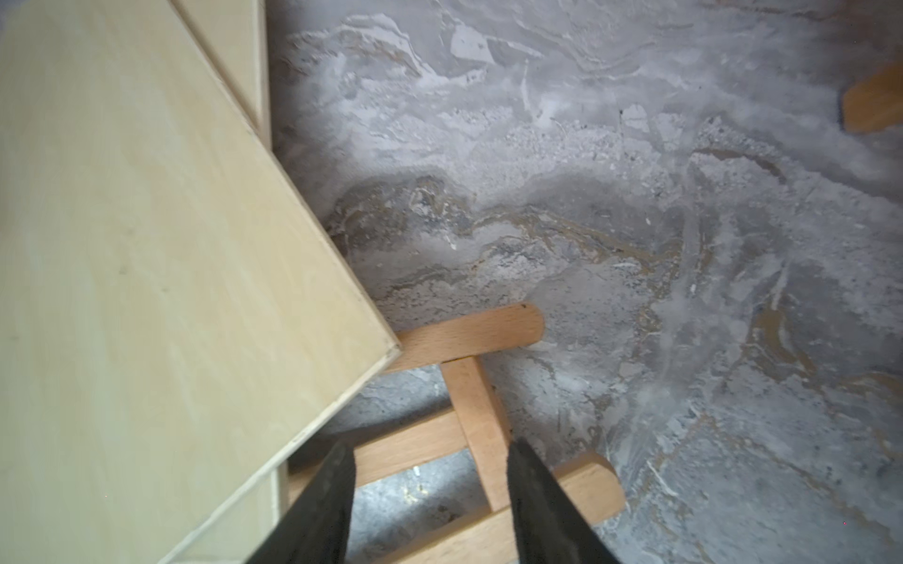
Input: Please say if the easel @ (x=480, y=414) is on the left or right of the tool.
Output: right
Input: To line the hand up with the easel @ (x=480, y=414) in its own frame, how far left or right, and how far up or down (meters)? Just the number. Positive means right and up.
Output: (0.021, -0.031)
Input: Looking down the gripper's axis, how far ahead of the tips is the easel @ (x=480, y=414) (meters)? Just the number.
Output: 0.043
